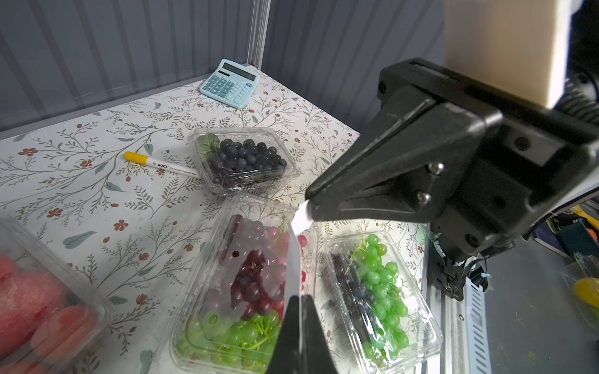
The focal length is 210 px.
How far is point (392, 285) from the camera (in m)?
0.318
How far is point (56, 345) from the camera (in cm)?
19.2
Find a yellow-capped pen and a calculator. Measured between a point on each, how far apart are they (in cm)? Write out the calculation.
Yellow-capped pen: at (134, 157), depth ~ 36.9 cm
Calculator: at (229, 86), depth ~ 58.2 cm
Offset across the image ~ 23.4 cm
Depth offset = 58.2 - 36.9 = 21.3 cm
Distance = sqrt(offset across the image**2 + depth offset**2) = sqrt(23.4**2 + 21.3**2) = 31.6 cm
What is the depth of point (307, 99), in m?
0.784
